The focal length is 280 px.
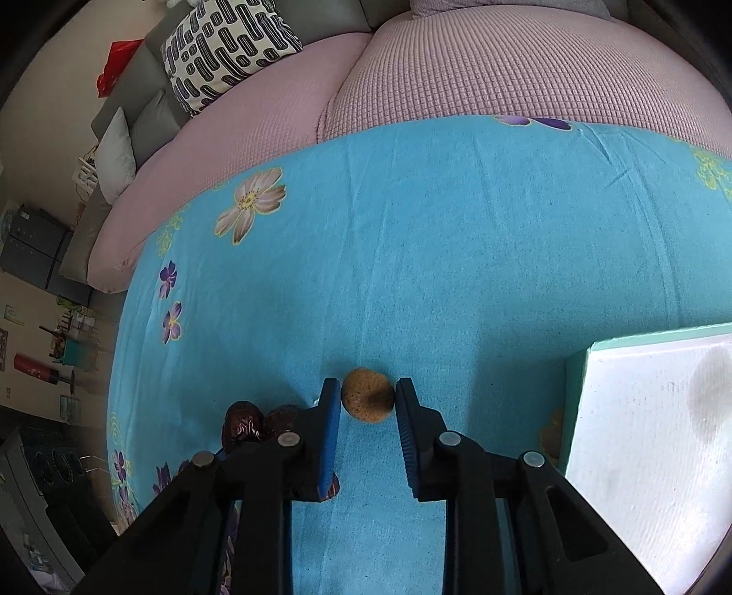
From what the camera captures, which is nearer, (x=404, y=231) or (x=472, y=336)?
(x=472, y=336)

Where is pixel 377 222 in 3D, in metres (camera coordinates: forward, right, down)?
(0.162, 0.008, -0.055)

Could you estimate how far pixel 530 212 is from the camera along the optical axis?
4.92 inches

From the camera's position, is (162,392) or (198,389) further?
(162,392)

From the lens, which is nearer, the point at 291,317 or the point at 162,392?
the point at 291,317

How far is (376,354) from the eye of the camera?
142 millimetres

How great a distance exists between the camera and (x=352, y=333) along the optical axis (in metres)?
0.151

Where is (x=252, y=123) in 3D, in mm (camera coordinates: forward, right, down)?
(324, -168, -286)

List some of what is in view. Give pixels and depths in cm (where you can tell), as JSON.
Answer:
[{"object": "white tray", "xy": [650, 412]}, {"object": "small round tan fruit", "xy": [368, 402], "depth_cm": 12.2}]

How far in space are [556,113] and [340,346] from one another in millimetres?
257

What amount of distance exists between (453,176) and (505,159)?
0.037 metres

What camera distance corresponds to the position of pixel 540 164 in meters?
0.127

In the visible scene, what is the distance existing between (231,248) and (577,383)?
0.814 ft

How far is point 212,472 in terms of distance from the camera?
2.39 inches

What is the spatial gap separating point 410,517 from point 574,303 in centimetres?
13.0

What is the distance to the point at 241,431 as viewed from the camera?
0.428ft

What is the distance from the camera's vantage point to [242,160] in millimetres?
308

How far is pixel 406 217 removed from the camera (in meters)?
0.155
